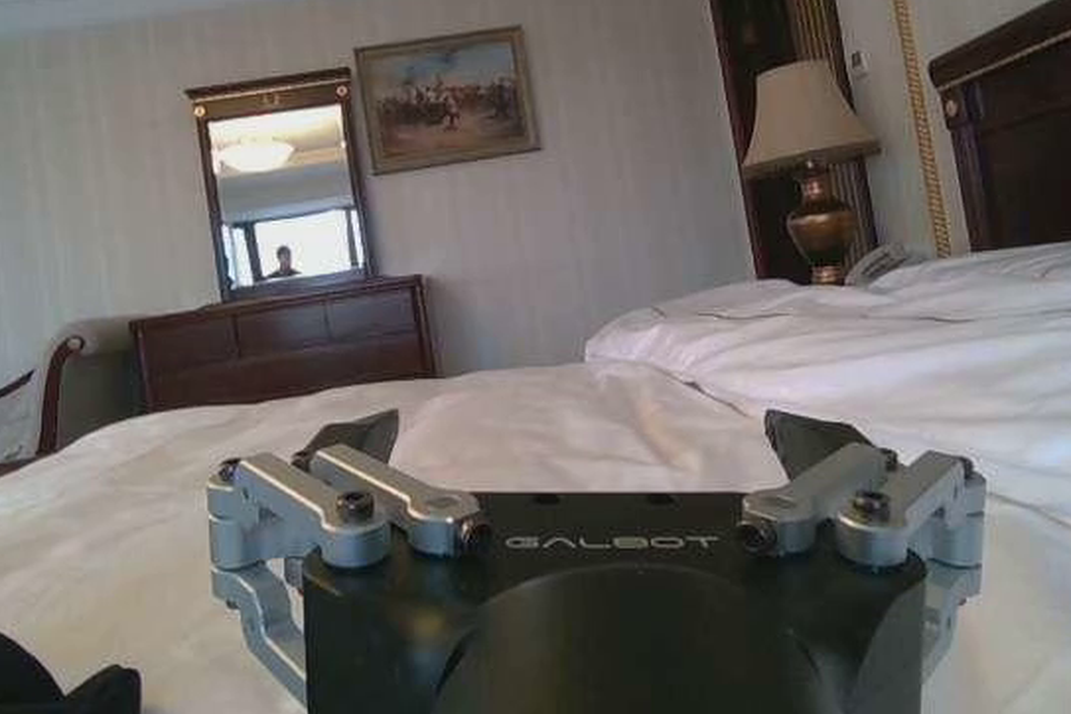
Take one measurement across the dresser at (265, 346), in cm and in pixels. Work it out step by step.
Physical size ≈ 113.9 cm
Edges: (140, 365), (427, 323)
Size in the image = sqrt((427 - 140)^2 + (365 - 323)^2) = 290 px
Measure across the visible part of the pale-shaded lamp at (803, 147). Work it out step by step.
Physical size ≈ 57.0 cm
Edges: (759, 77), (855, 229)
Size in the image = sqrt((855 - 759)^2 + (229 - 77)^2) = 180 px
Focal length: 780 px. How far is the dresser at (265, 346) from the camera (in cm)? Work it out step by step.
Distance = focal length * physical size / size in the image = 780 * 113.9 / 290 = 306.4 cm
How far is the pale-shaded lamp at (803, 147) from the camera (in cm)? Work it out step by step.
Distance = focal length * physical size / size in the image = 780 * 57.0 / 180 = 247.0 cm
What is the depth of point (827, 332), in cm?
75.5
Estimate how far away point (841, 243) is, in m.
2.400
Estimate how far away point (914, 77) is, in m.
2.196
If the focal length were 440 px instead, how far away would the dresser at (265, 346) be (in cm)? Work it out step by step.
Distance = focal length * physical size / size in the image = 440 * 113.9 / 290 = 172.8 cm
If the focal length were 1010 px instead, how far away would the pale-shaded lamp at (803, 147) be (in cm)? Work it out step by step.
Distance = focal length * physical size / size in the image = 1010 * 57.0 / 180 = 319.8 cm
